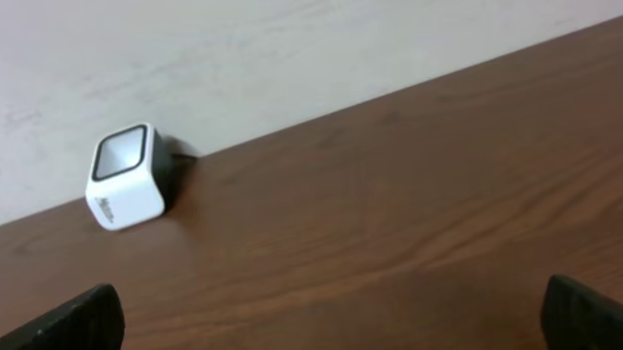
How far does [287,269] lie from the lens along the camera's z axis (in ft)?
1.178

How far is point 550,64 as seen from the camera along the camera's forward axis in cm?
49.1

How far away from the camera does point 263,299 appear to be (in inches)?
13.40

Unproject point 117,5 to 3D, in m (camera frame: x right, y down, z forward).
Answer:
(-0.237, -0.207, 0.510)

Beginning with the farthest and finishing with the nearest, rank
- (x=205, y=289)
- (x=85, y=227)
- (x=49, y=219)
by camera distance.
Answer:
(x=49, y=219) > (x=85, y=227) > (x=205, y=289)

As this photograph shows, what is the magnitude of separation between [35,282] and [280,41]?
1.337 feet

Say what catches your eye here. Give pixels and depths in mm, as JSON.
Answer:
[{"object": "white scanner", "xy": [124, 178], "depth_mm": 489}]

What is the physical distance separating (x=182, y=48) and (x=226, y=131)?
12.6 centimetres

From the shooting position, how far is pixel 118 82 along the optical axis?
558 mm

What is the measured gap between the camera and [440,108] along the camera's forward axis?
0.494 m

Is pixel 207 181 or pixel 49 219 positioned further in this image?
pixel 49 219

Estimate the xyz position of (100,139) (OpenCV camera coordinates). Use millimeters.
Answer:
(-299, -51, 598)

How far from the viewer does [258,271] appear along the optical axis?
0.371m

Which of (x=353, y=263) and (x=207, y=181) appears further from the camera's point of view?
(x=207, y=181)

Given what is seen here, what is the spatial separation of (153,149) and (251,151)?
4.97 inches

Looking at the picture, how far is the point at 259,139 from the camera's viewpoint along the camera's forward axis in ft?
1.976

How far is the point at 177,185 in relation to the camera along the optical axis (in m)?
0.569

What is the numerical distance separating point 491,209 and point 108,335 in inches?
12.10
